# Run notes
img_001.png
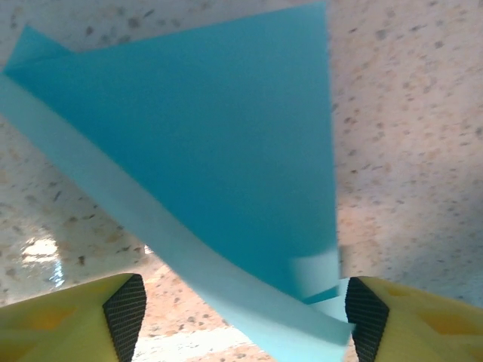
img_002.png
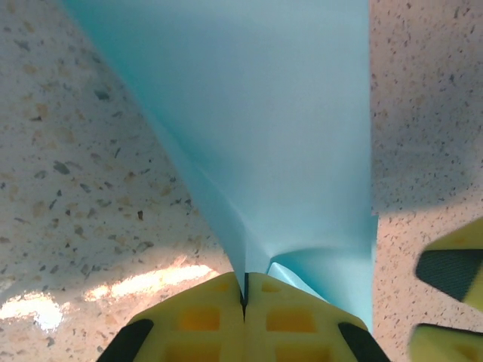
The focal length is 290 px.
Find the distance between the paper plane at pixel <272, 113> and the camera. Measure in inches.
4.7 in
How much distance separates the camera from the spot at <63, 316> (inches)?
4.0 in
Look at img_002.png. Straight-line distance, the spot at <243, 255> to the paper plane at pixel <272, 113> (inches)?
2.4 in
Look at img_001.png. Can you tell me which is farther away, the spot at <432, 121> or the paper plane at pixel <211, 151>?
the spot at <432, 121>
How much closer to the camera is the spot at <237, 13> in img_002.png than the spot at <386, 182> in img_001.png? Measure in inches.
0.8 in
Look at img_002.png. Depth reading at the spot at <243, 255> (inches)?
4.9 in
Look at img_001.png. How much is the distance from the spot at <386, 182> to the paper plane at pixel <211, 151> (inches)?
3.1 in
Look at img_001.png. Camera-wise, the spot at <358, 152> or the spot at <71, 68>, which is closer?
the spot at <71, 68>
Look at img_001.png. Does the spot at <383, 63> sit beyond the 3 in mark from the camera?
yes
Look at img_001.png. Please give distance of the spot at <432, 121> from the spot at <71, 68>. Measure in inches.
5.3 in
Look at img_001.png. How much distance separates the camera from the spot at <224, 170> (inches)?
3.8 in
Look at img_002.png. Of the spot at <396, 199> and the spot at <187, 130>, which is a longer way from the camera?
the spot at <396, 199>
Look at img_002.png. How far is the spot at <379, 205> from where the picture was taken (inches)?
6.0 in
